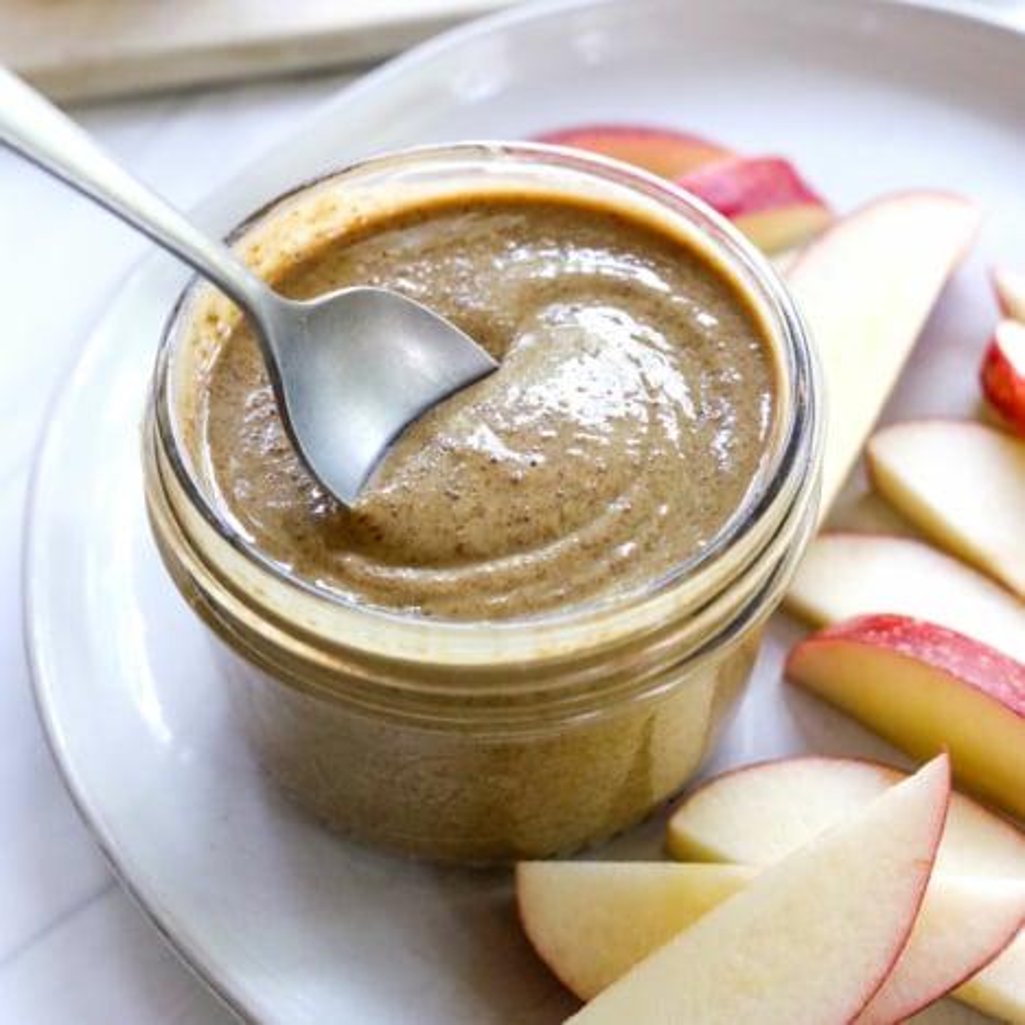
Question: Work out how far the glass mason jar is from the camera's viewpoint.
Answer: Maybe 26.3 centimetres.

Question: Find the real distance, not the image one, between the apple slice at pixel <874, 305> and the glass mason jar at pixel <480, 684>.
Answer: 10.6 centimetres or so.

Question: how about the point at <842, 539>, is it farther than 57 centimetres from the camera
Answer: No

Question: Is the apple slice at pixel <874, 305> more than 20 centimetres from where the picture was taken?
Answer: Yes

